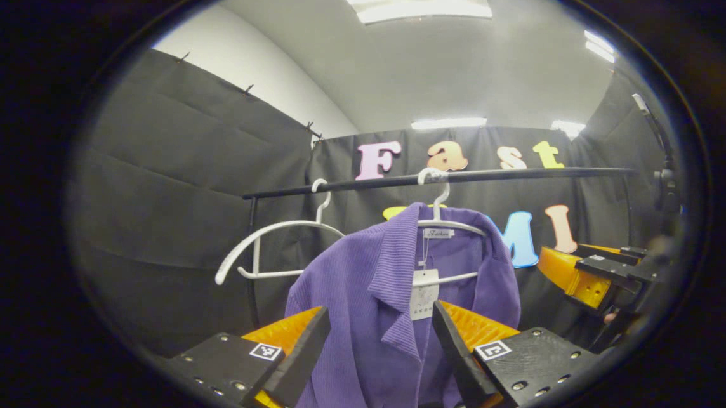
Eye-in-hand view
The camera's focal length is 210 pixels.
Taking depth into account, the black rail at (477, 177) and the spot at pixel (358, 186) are 21.8cm apart.
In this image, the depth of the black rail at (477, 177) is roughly 30.3cm.
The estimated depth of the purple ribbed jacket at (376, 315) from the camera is 21.5cm.
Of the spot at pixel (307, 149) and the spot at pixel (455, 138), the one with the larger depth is the spot at pixel (307, 149).
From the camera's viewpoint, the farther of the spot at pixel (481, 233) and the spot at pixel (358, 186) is the spot at pixel (358, 186).
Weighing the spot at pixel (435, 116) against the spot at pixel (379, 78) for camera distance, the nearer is the spot at pixel (379, 78).
